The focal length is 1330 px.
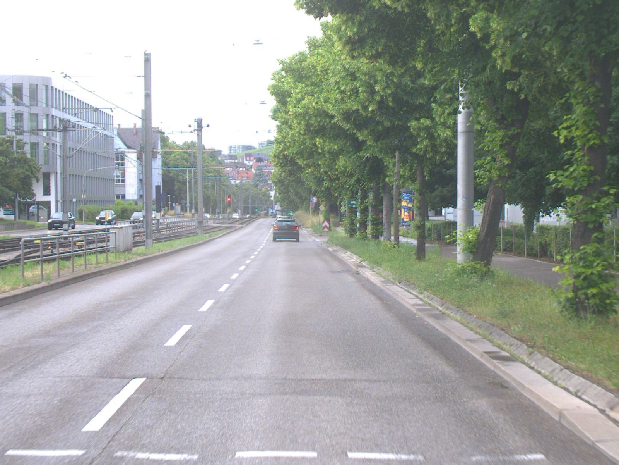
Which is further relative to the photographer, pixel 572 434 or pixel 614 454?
pixel 572 434

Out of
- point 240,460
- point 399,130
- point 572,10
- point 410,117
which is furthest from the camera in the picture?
point 399,130

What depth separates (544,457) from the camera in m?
8.49

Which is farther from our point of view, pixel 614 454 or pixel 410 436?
pixel 410 436

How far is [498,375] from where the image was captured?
13.0 meters

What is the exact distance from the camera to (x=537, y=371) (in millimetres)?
12598

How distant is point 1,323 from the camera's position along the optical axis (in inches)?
713

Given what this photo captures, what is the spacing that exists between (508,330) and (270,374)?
4.18 meters

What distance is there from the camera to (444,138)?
35328 millimetres

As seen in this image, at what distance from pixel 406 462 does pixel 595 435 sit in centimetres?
156

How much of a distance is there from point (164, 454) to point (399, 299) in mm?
16033

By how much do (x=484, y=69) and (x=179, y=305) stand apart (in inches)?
328

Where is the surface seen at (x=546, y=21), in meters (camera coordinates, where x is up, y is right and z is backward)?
(2.55, 2.89, -16.17)

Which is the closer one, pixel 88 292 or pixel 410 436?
pixel 410 436

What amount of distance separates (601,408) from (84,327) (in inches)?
362

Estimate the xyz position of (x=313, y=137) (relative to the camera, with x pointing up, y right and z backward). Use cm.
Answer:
(464, 22, -6500)

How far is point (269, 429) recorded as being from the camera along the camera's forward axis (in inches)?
376

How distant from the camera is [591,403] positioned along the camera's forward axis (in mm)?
10424

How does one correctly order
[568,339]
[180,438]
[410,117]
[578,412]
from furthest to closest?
[410,117] > [568,339] > [578,412] > [180,438]

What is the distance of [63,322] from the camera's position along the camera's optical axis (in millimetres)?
18567

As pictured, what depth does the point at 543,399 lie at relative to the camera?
11020mm

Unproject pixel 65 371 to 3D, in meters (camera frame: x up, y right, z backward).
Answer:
(-1.33, -2.35, -12.77)

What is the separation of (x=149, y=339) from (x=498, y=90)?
12635 millimetres
